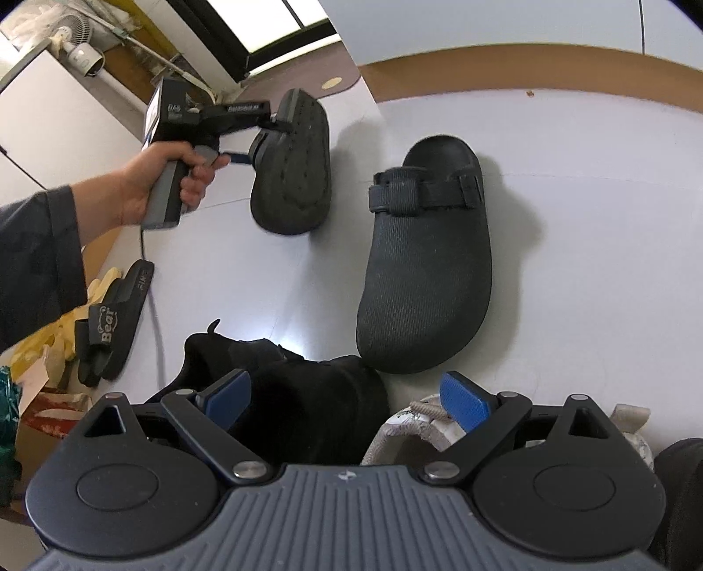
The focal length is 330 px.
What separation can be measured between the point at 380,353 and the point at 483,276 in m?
0.11

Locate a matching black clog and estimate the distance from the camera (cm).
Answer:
(428, 263), 25.6 cm

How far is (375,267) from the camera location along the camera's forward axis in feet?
0.93

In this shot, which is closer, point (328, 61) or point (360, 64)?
point (360, 64)

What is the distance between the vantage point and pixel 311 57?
872 mm

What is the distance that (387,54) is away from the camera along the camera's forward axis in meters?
0.42

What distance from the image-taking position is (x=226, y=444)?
0.07 meters

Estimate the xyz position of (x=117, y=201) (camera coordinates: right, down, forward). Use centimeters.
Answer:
(-22.9, -9.3, 24.6)

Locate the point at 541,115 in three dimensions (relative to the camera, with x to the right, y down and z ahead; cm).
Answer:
(27.5, -26.5, 36.0)

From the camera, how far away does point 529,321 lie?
0.26 meters

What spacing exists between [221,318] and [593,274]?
0.47 meters

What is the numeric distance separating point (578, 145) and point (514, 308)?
25.7 cm

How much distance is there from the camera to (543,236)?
28.8 cm

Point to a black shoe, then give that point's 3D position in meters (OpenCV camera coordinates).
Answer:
(298, 387), at (-0.037, 0.063, 0.218)

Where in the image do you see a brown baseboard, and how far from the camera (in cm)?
(527, 70), 36.3 cm

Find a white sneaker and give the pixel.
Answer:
(421,421)

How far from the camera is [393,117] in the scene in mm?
497

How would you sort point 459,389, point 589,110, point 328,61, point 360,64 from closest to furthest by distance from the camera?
point 459,389, point 589,110, point 360,64, point 328,61

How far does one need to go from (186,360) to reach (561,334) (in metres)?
0.36

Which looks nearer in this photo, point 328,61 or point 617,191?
point 617,191

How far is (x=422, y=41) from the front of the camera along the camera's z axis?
1.253 feet
